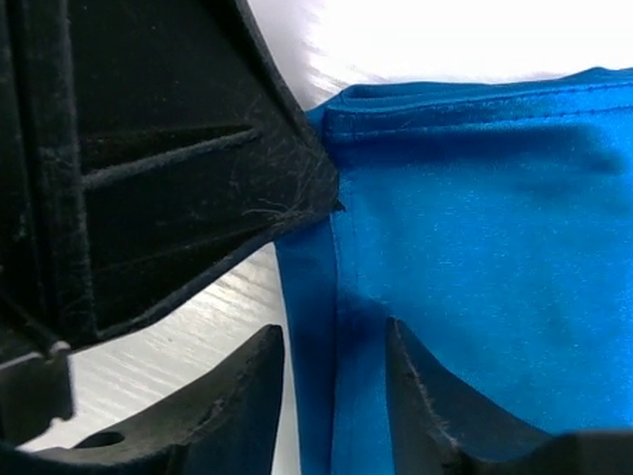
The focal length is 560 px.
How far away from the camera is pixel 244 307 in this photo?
0.557ft

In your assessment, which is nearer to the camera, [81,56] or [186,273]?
[81,56]

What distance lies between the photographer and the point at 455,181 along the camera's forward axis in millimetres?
147

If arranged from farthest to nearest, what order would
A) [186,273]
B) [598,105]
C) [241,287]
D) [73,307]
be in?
[241,287] → [598,105] → [186,273] → [73,307]

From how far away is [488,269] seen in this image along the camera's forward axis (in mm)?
151

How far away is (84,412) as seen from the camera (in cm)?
17.9

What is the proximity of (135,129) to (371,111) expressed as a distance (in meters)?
0.074

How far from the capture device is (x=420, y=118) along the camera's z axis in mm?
145

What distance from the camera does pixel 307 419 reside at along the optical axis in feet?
0.542

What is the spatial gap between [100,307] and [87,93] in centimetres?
2.9

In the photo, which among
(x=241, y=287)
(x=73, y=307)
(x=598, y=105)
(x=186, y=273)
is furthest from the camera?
(x=241, y=287)

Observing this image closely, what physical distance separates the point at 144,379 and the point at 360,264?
0.080 m

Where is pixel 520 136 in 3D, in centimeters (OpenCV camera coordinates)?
(5.3, -2.6, 14.3)

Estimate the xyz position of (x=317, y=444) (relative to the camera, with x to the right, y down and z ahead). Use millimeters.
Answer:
(0, 63, 166)

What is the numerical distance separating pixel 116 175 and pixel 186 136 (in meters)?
0.018

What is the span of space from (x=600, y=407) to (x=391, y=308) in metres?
0.069

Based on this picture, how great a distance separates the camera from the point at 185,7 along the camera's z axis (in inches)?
3.54

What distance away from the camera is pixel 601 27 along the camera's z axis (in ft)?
0.490

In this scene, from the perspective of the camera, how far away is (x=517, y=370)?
0.154 metres

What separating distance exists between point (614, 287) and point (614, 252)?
1.0cm

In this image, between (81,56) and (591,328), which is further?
(591,328)

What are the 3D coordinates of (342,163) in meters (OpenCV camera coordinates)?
(0.007, -0.020, 0.149)

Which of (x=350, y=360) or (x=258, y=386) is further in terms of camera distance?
(x=350, y=360)
